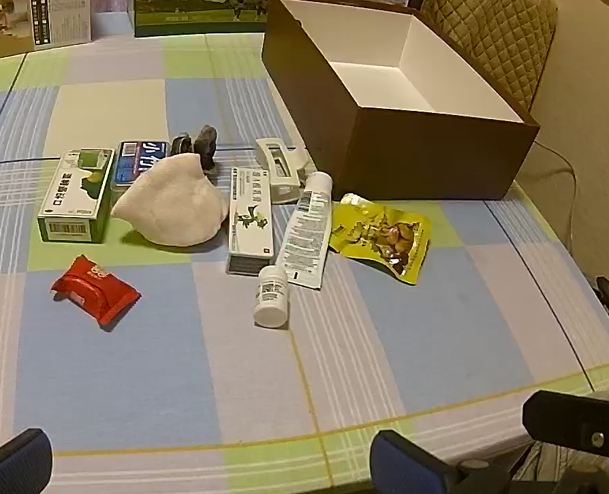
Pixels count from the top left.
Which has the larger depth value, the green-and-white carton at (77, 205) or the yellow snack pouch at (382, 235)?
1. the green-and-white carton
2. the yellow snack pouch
2
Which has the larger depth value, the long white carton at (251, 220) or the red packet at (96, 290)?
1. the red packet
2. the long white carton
2
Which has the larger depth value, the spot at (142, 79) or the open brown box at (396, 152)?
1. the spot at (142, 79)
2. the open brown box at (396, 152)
1
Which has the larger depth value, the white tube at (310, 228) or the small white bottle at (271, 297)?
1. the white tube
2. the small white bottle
1
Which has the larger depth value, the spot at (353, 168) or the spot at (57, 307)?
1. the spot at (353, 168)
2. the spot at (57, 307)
1
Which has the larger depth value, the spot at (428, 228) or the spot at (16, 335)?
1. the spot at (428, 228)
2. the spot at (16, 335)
1
